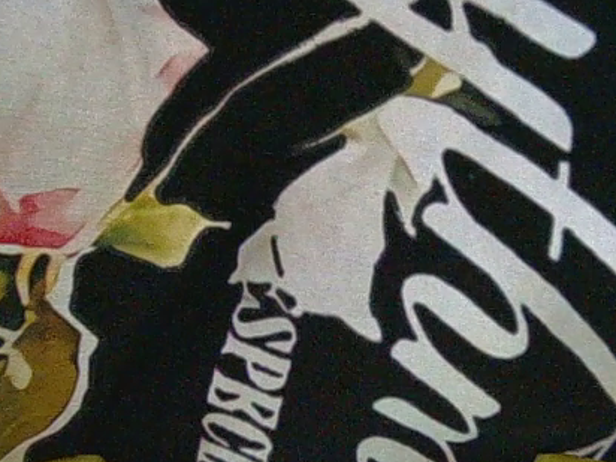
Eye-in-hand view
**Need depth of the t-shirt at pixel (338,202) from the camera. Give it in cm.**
about 8.2 cm

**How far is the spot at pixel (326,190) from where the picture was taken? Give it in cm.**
about 8.2 cm

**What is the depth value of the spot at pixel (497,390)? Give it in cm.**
about 9.1 cm

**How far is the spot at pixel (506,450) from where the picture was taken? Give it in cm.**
about 9.3 cm

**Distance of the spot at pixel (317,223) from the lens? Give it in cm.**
about 8.2 cm

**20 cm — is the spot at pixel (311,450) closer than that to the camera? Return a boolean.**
true

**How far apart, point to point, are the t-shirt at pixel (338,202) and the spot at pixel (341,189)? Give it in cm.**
about 0.2 cm

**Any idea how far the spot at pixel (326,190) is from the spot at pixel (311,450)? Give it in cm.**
about 4.1 cm

